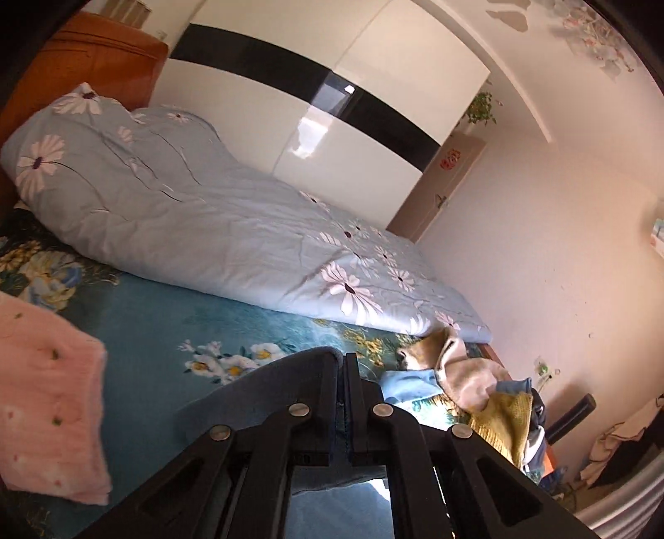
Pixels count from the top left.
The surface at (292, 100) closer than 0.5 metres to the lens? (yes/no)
No.
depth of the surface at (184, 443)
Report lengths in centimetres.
28.1 centimetres.
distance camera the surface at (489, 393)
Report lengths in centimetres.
67.9 centimetres.
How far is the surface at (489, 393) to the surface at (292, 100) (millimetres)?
1815 millimetres.
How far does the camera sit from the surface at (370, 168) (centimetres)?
168.8 centimetres.
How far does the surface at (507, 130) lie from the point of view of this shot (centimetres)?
208.2 centimetres.
